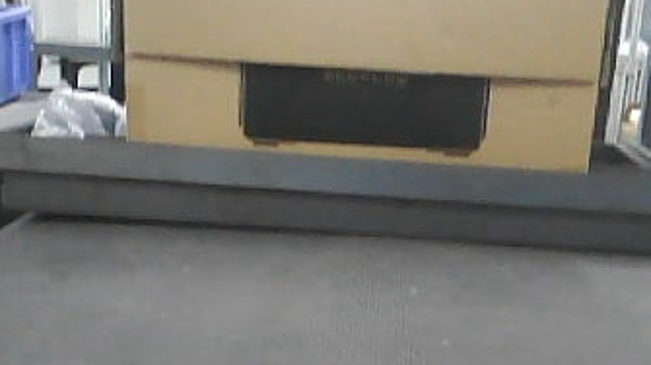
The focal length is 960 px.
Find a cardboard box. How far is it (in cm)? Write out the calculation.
Position in the image: (395, 45)
Opposite edges: (125, 25), (600, 57)
Apparent span = sqrt((600 - 125)**2 + (57 - 25)**2) = 476 px
Real span ~ 46.1 cm
Distance = focal length * real span / apparent span = 960 * 46.1 / 476 = 93.0 cm
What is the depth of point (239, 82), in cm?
92.7
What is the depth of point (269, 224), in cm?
94.6
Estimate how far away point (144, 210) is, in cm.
94.6
